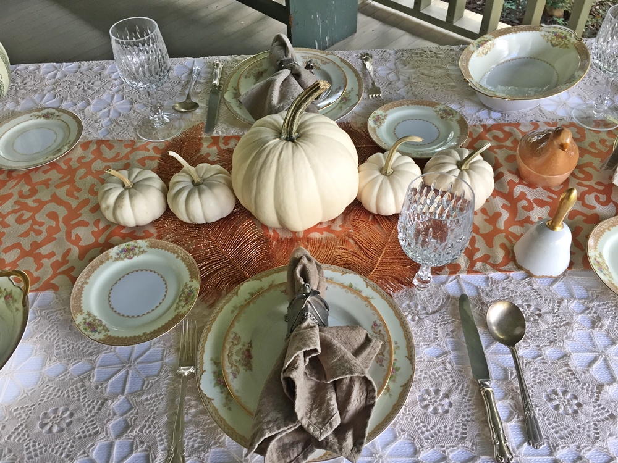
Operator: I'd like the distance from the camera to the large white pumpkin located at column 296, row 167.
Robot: 85.8 centimeters
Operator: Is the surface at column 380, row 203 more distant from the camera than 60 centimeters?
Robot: yes
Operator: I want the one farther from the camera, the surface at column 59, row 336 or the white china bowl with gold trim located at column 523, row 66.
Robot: the white china bowl with gold trim located at column 523, row 66
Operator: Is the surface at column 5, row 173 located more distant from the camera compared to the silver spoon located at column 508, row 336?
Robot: yes
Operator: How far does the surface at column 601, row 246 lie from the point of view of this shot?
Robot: 87.3 centimeters
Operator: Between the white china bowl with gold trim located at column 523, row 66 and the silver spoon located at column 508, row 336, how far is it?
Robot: 54.2 centimeters
